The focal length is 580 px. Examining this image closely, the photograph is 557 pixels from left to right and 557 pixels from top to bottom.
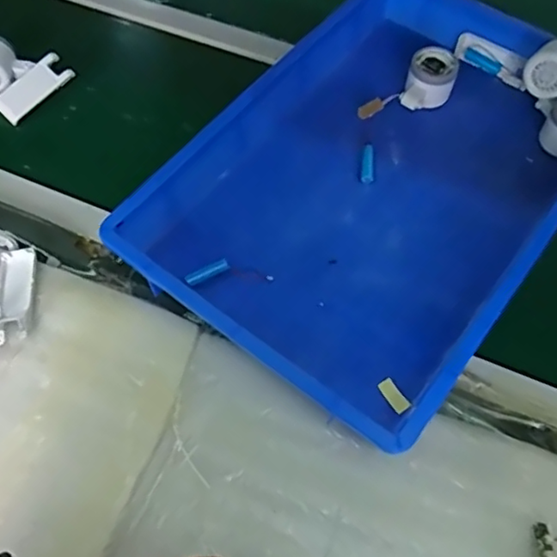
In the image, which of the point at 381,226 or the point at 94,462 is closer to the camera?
the point at 94,462

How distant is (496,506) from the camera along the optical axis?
51.5 centimetres

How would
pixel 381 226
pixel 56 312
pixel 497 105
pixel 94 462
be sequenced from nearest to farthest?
1. pixel 94 462
2. pixel 56 312
3. pixel 381 226
4. pixel 497 105

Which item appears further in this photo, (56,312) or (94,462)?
(56,312)

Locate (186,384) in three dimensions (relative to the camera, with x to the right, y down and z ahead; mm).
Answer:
(-90, 104, 571)

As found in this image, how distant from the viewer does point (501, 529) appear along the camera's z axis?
1.661 feet

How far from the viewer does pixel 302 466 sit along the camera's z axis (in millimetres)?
542

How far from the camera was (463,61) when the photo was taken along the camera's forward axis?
2.547 ft

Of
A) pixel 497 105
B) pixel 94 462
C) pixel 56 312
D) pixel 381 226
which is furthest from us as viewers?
pixel 497 105

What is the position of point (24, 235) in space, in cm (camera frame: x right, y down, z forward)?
(-28.4, -4.8, 65.0)

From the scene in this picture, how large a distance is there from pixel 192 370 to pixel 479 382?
11.24 inches

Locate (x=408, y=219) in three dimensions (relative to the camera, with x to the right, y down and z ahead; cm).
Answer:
(15.0, -6.8, 66.8)

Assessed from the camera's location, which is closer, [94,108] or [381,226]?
[381,226]

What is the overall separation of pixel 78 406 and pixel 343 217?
1.139ft

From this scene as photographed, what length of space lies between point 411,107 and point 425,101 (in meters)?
0.020

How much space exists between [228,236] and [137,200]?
106 millimetres

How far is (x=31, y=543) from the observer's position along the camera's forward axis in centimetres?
51.1

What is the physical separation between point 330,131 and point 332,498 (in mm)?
423

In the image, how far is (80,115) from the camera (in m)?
0.746

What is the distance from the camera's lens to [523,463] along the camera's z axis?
0.531 m

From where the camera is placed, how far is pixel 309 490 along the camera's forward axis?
533 mm

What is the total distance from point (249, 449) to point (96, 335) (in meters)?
0.190

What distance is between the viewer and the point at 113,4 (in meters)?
0.866
